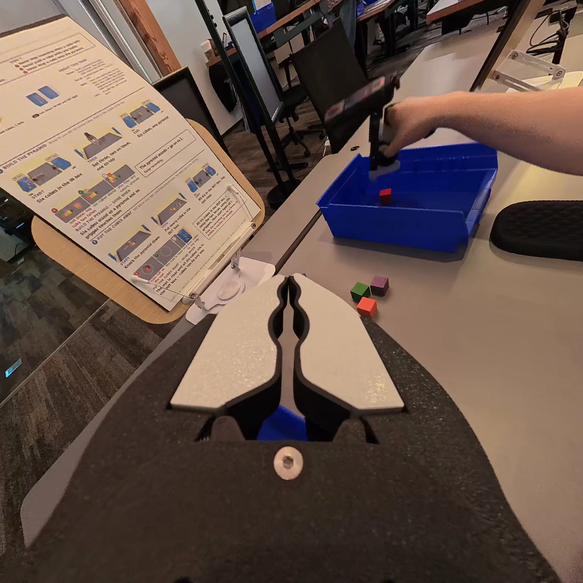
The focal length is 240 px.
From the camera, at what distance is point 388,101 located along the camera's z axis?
0.407 m

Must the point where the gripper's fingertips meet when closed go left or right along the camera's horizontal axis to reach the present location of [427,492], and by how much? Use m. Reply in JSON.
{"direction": "right", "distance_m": 0.026}

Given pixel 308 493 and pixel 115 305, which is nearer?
pixel 308 493

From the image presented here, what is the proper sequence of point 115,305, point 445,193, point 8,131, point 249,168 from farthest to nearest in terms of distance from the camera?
point 249,168
point 115,305
point 445,193
point 8,131

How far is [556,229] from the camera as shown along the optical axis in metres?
0.393

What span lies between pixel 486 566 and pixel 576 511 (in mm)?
347

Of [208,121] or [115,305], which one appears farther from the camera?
[115,305]

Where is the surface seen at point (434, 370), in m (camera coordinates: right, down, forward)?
(0.203, 0.112, 0.348)

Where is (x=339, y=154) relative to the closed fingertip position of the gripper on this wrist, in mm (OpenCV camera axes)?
(176, -495, 753)

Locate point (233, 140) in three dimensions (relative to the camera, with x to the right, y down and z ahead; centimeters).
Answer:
(-106.7, -278.2, 451.4)

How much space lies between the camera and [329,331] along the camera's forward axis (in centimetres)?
8.9

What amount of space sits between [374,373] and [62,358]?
2.864m

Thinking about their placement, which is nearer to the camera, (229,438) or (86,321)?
(229,438)

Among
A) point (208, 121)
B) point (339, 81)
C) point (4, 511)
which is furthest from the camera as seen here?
point (4, 511)

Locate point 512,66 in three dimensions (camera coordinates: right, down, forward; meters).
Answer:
(0.805, -0.819, 0.891)

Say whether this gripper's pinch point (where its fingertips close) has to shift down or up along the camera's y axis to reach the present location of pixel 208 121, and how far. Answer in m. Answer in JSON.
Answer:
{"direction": "up", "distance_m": 0.647}

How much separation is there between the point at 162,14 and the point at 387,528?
19.599ft

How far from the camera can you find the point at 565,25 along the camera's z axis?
91.1cm

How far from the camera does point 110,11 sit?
3144mm

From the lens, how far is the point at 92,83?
0.388m

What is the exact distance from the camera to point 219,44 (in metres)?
1.566

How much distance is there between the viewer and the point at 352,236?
573mm

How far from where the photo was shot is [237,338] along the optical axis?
3.32 inches

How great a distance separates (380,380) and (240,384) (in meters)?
0.040

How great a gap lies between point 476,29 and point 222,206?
1835 mm

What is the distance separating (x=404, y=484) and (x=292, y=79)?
633.3 cm

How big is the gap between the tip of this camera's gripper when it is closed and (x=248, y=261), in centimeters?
54.6
